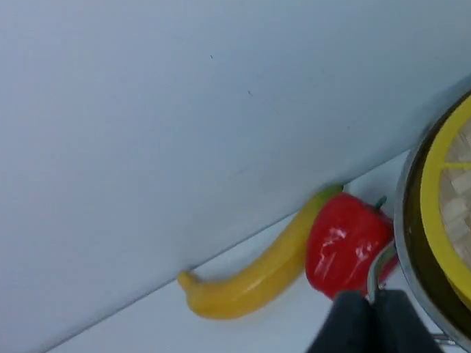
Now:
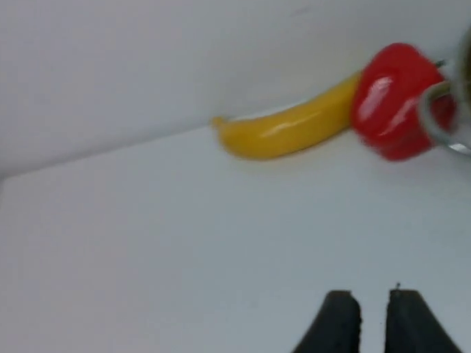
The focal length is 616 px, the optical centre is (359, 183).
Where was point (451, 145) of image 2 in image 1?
hidden
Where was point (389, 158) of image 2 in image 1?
hidden
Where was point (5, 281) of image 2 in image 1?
out of view
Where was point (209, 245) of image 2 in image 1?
out of view
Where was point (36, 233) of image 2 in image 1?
out of view
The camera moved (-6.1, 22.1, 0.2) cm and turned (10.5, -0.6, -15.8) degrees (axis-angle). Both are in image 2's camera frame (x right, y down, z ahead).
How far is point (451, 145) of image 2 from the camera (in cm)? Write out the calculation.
Match in image 1: hidden, so can't triangulate
Depth ≈ 39.1 cm
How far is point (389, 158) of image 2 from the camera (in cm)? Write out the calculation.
Match in image 1: hidden, so can't triangulate
Depth ≈ 48.6 cm
